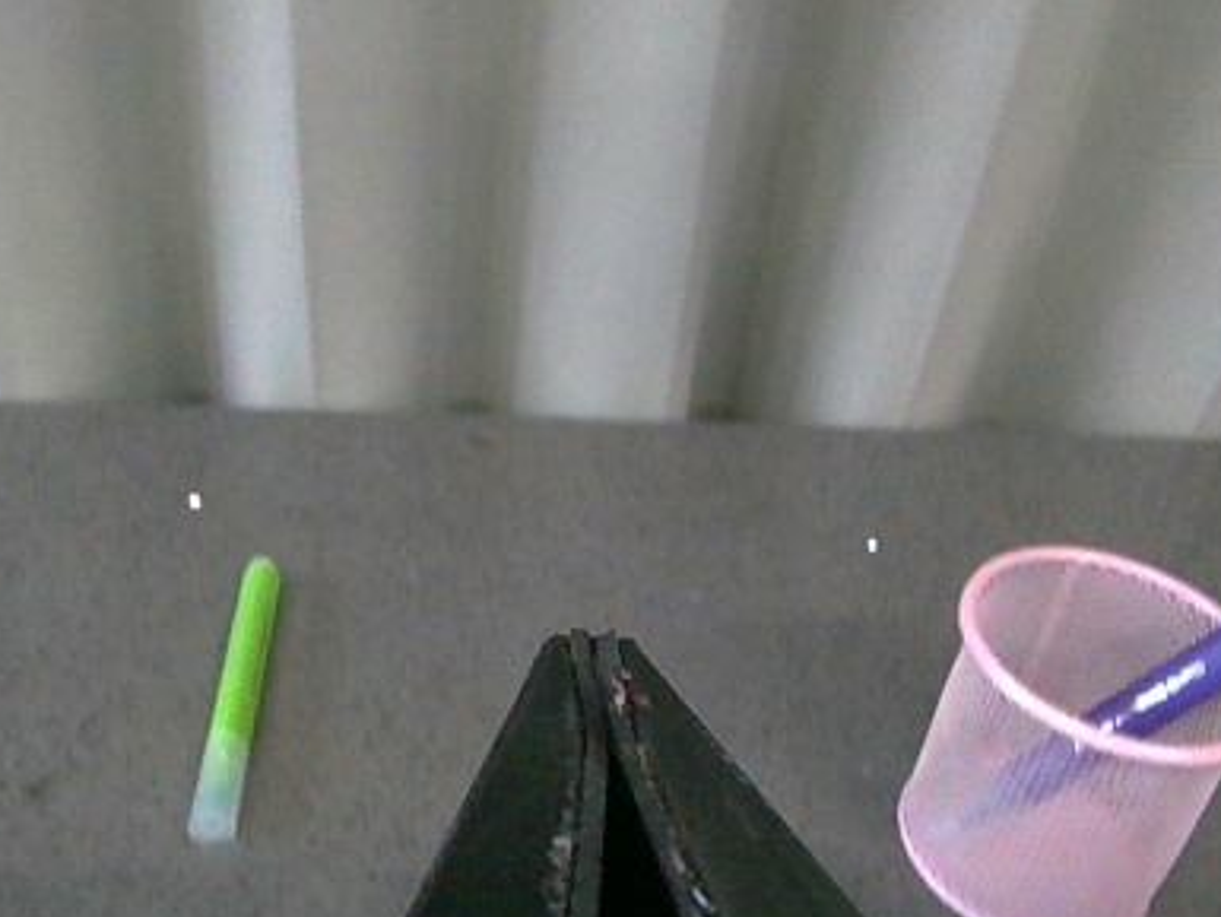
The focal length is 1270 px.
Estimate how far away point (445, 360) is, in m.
0.663
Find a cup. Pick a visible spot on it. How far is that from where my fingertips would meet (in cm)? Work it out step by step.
Where the fingertips would meet: pixel (566, 685), depth ~ 10.2 cm
Cup: pixel (1060, 874), depth ~ 37.6 cm
Ahead = object depth - fingertip depth = 37.6 - 10.2 = 27.4 cm
Right of the fingertips ~ 17.2 cm
Down from the fingertips ~ 11.5 cm
Straight-line distance = sqrt(ahead**2 + right**2 + down**2) = sqrt(27.4**2 + 17.2**2 + 11.5**2) = 34.3 cm
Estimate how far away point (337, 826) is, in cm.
42.3
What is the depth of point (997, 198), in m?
0.590
